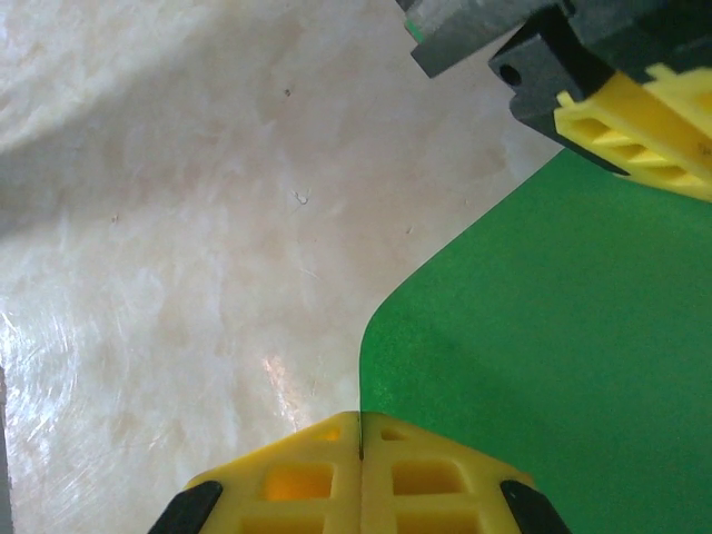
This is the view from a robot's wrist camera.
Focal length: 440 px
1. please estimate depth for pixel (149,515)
The estimated depth of pixel (149,515) from the camera is 6.1 in.
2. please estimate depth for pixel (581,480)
The estimated depth of pixel (581,480) from the camera is 4.1 in.
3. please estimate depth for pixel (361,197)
The estimated depth of pixel (361,197) from the camera is 6.4 in.
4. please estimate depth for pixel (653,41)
The estimated depth of pixel (653,41) from the camera is 2.4 in.
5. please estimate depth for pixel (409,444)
The estimated depth of pixel (409,444) from the camera is 3.0 in.
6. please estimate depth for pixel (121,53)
The estimated depth of pixel (121,53) from the camera is 10.4 in.
